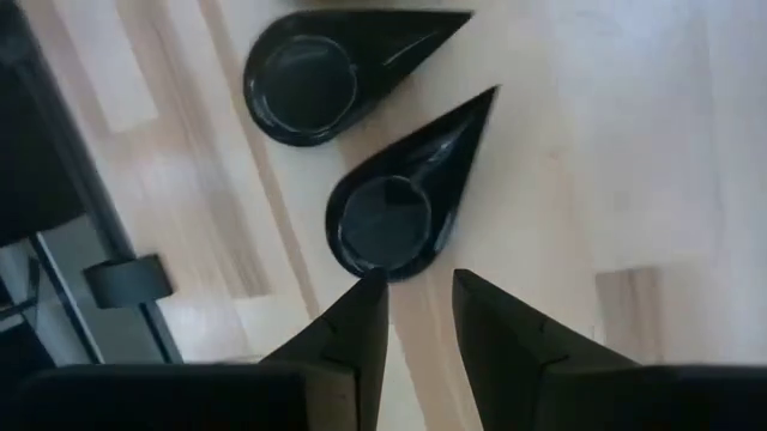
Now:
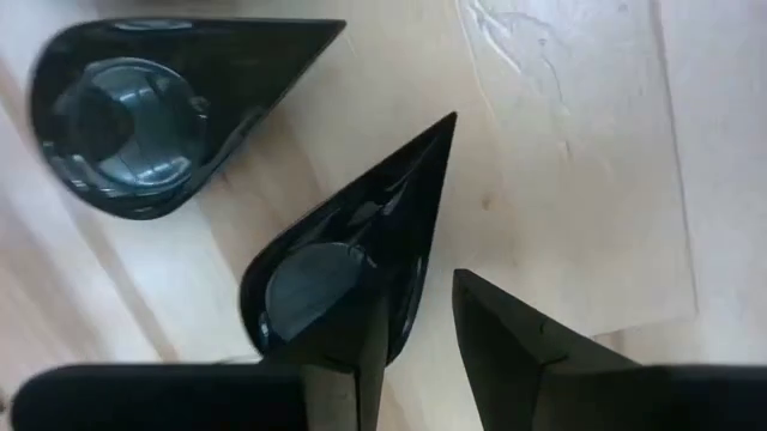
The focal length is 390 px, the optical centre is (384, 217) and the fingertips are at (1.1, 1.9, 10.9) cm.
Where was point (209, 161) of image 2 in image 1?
[353, 111]
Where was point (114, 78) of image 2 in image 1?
[304, 48]
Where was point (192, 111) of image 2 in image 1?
[348, 75]
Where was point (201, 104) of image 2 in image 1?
[354, 70]
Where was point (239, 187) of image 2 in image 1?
[370, 130]
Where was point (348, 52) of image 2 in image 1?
[465, 35]
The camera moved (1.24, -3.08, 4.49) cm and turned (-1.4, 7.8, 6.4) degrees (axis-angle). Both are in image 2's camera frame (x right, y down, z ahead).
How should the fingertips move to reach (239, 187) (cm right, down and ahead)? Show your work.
Match in image 1: (370, 130)
Lens distortion: small
Corrected for the turn = (370, 130) rotated by (1.4, -7.8, -6.4) degrees = (306, 124)
Shift in x = 306 − 239 = 67 px
Pixels from centre = 306 − 384 = -78 px
Depth = (focal length × move right − pixels from centre × move ahead) ÷ shift = (390 × 1.24 − (-78) × 4.49) ÷ 67 = (483.6 − (-350.22)) ÷ 67 = 833.82 ÷ 67 = 12.4 cm
Right of the camera = (x − centre x) × depth ÷ focal length = (239 − 384) × 12.4 ÷ 390 = -4.6 cm
Down from the camera = (y − centre y) × depth ÷ focal length = (187 − 217) × 12.4 ÷ 390 = -1.0 cm
From the fingertips = (right, down, depth) − fingertips = (-4.6, -1.0, 12.4) − (1.1, 1.9, 10.9) = (-5.7, -2.9, 1.5) cm
Between the fingers? no
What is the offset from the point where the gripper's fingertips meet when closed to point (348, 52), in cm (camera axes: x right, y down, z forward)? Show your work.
Match in image 1: (465, 35)
Lens distortion: small
Corrected for the turn = (465, 35) rotated by (1.4, -7.8, -6.4) degrees = (390, 21)
Shift in x = 390 − 348 = 42 px
Pixels from centre = 390 − 384 = 6 px
Depth = (focal length × move right − pixels from centre × move ahead) ÷ shift = (390 × 1.24 − 6 × 4.49) ÷ 42 = (483.6 − 26.94) ÷ 42 = 456.66 ÷ 42 = 10.9 cm
Right of the camera = (x − centre x) × depth ÷ focal length = (348 − 384) × 10.9 ÷ 390 = -1.0 cm
Down from the camera = (y − centre y) × depth ÷ focal length = (52 − 217) × 10.9 ÷ 390 = -4.6 cm
From the fingertips = (right, down, depth) − fingertips = (-1.0, -4.6, 10.9) − (1.1, 1.9, 10.9) = (-2.1, -6.5, 0.0) cm
Between the fingers? no
